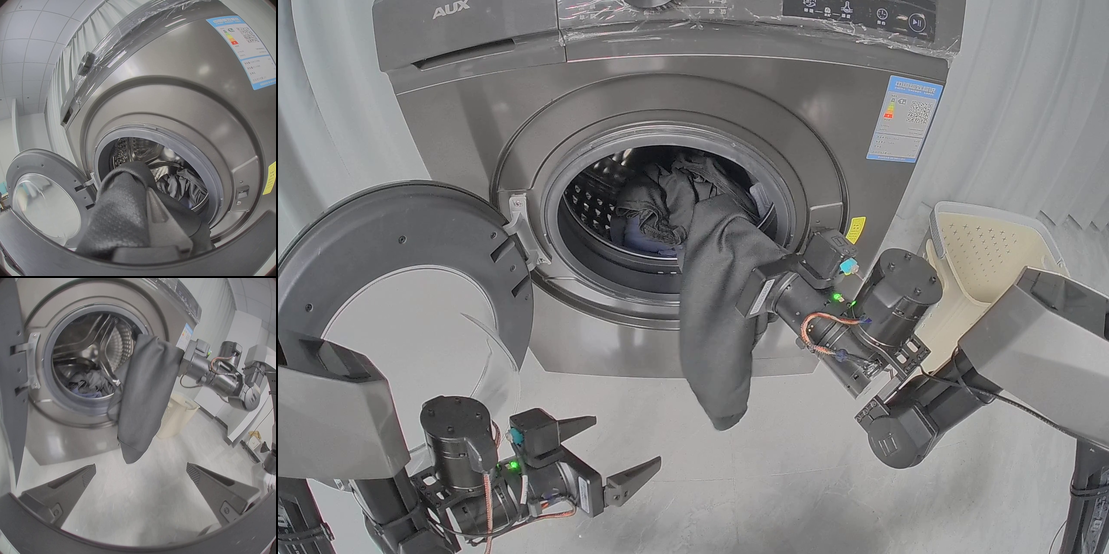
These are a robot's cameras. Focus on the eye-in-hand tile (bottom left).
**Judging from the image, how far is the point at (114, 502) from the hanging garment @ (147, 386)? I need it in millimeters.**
499

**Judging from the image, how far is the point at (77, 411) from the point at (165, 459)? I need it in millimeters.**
631

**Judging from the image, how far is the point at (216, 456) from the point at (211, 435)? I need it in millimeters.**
467

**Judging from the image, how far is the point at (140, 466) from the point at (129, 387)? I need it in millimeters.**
503

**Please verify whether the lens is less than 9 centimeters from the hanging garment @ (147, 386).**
no

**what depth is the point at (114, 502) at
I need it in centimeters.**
34.2

